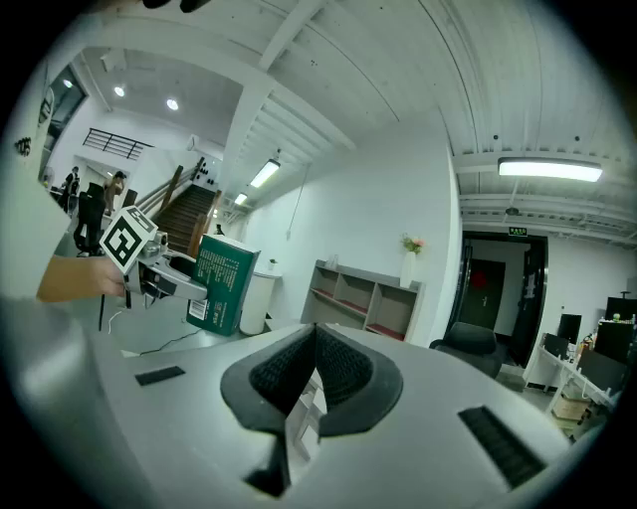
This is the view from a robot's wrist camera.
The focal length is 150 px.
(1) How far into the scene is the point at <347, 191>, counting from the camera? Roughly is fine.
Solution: Along the camera's viewing axis, the point at <347, 191> is 1.5m out.
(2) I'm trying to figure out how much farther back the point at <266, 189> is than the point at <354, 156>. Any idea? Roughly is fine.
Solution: How much farther the point at <266, 189> is than the point at <354, 156> from the camera: 2.3m.
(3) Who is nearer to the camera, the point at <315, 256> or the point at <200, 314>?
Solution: Out of the point at <315, 256> and the point at <200, 314>, closest to the camera is the point at <200, 314>.
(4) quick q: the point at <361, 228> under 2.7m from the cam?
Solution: yes
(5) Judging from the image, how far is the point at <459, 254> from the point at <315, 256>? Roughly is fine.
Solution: The point at <315, 256> lies at a distance from the point at <459, 254> of about 2.2m.
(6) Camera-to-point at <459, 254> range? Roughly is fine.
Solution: Along the camera's viewing axis, the point at <459, 254> is 1.8m out.
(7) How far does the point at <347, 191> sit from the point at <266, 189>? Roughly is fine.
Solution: In the real scene, the point at <266, 189> and the point at <347, 191> are separated by 3.1m, point to point.
